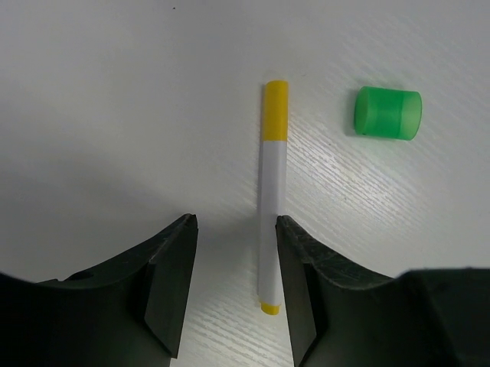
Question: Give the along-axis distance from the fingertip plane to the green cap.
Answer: about 4.6 cm

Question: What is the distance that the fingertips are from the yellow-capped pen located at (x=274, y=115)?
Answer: about 5.8 cm

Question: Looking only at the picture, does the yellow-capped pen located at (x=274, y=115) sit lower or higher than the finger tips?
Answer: higher

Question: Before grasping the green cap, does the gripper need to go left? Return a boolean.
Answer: false

